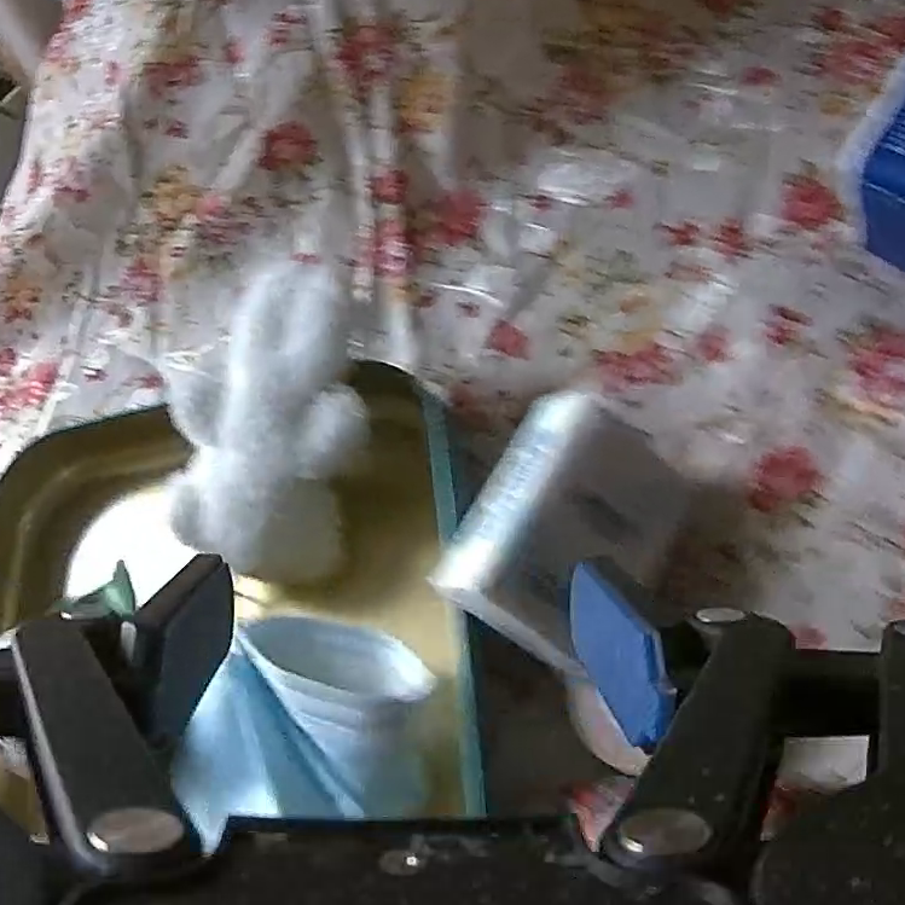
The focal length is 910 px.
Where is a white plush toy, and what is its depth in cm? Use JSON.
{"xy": [272, 425], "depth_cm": 30.3}
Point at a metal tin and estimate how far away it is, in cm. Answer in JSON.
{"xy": [77, 503], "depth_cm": 37.4}
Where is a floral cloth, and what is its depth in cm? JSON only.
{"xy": [534, 33], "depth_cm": 36.2}
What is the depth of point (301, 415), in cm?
30.3
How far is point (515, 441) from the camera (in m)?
0.324
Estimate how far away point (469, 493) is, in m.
0.316
